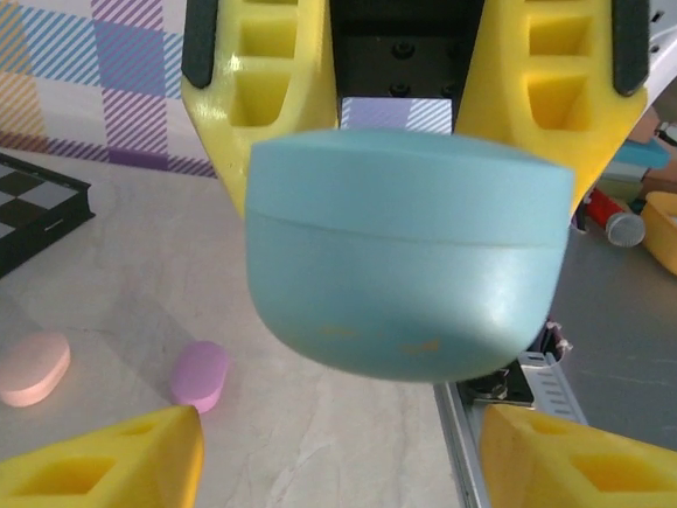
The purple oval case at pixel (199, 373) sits 360 mm from the camera.
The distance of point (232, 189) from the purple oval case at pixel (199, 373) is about 310 mm.
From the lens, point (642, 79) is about 76 mm away.
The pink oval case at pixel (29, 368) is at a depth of 334 mm.
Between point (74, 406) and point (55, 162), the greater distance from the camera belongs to point (55, 162).
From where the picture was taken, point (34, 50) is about 608 mm away.
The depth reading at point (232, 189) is 83 mm.
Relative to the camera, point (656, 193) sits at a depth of 718 mm.
